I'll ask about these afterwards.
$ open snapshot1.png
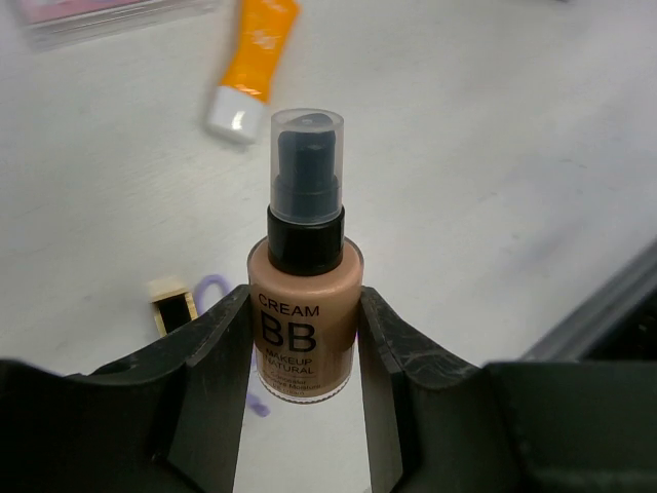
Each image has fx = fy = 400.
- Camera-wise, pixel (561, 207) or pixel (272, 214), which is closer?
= pixel (272, 214)
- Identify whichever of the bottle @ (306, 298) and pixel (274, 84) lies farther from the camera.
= pixel (274, 84)
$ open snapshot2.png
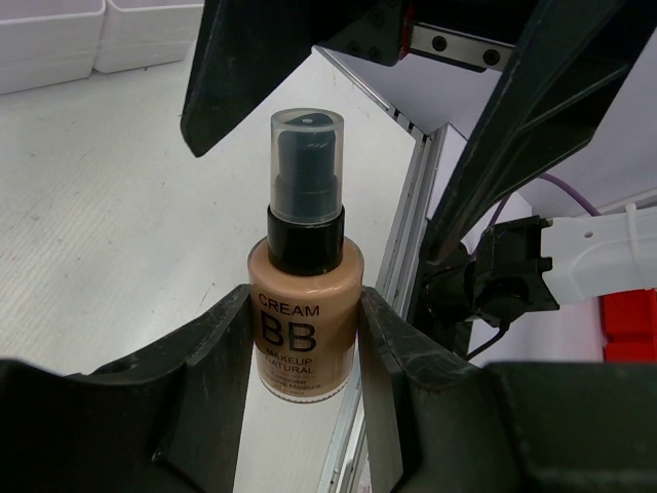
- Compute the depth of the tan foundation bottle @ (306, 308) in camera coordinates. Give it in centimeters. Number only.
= 11.7
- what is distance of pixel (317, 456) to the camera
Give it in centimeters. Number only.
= 33.8
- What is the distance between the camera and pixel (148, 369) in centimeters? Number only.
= 7.3
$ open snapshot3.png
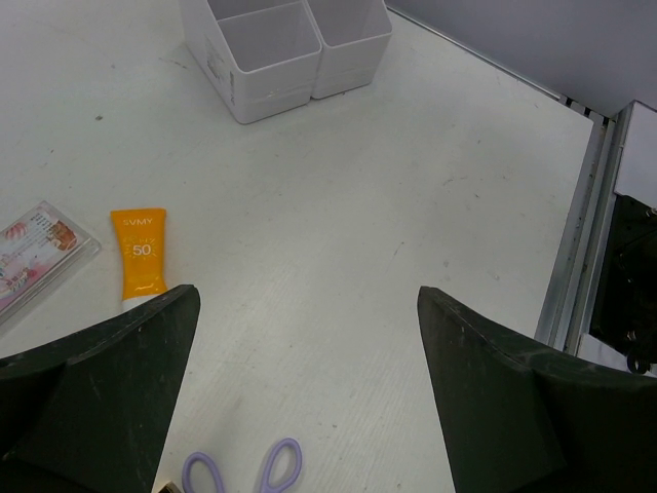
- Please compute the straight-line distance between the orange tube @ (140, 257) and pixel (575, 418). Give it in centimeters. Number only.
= 32.7
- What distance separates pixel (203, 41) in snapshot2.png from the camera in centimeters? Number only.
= 12.5
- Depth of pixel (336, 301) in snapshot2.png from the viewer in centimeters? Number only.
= 11.8
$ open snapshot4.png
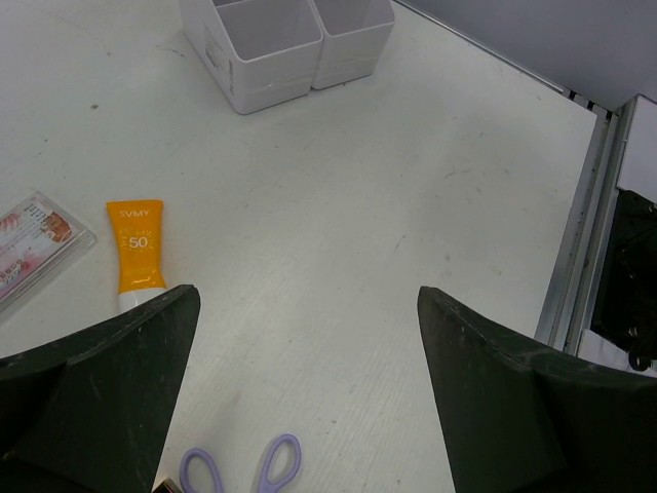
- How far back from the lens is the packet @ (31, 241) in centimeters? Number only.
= 31.3
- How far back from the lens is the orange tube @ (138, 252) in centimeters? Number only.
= 31.9
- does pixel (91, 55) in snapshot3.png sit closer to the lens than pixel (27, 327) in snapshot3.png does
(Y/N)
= N
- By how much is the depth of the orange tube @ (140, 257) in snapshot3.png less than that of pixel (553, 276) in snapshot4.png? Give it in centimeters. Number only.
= 9.0
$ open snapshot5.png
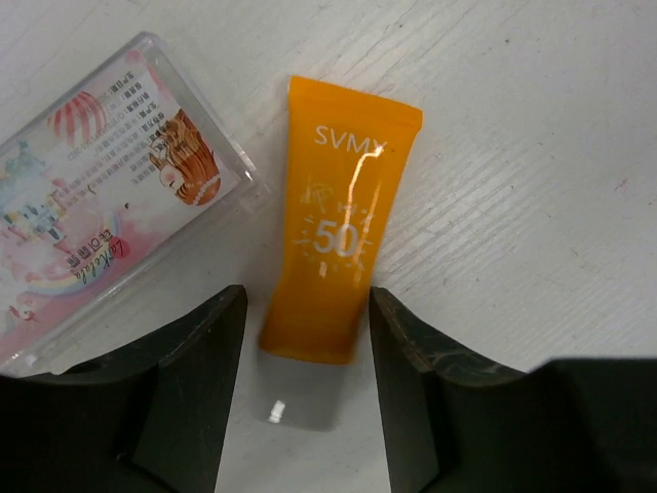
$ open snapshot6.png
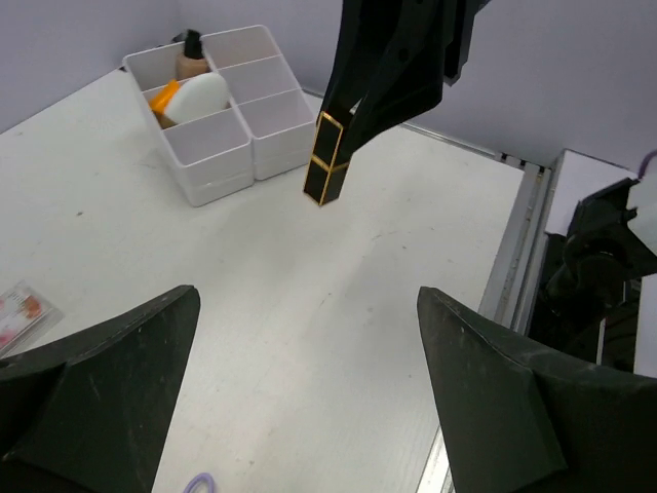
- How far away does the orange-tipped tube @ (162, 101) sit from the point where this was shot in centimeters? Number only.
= 48.4
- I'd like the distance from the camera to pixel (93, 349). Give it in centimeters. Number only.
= 8.6
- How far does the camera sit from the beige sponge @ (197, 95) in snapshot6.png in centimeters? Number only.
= 47.5
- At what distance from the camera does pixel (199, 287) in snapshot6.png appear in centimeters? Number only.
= 44.8
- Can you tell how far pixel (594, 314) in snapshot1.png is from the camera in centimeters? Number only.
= 43.1
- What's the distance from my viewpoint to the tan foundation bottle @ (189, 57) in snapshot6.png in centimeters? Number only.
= 49.8
